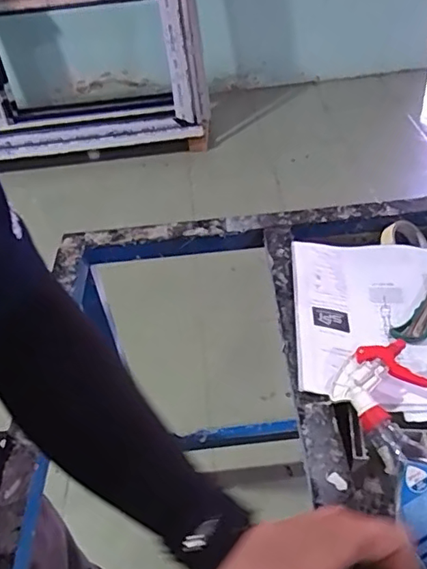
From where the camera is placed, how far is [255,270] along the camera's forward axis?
198.0 centimetres

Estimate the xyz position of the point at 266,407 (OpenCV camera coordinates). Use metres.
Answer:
(0.161, 0.375, 1.608)

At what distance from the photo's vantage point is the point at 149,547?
126.4 centimetres

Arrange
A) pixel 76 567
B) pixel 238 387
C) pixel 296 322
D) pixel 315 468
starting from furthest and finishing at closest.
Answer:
pixel 238 387, pixel 76 567, pixel 296 322, pixel 315 468

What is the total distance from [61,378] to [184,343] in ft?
4.703

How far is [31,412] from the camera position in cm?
41.1

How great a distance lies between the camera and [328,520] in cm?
35.8

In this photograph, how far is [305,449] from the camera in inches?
22.59

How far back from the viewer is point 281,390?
1694mm

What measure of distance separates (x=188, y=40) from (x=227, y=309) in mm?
1568

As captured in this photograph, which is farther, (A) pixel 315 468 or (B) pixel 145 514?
(A) pixel 315 468

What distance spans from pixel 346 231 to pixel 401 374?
0.351 metres

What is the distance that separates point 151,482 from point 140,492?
11 millimetres

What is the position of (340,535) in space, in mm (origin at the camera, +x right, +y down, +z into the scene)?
(85, 167, 347)

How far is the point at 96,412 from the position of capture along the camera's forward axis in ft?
1.342

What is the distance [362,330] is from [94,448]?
16.90 inches

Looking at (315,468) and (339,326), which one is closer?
(315,468)

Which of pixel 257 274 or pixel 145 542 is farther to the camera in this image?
pixel 257 274

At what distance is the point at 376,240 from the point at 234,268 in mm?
1158

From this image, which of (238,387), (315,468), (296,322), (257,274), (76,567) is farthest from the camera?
(257,274)

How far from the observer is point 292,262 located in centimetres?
80.5

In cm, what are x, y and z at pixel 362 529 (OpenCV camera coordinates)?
(10.1, 16.6, 35.3)

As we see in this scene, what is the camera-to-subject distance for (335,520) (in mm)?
359
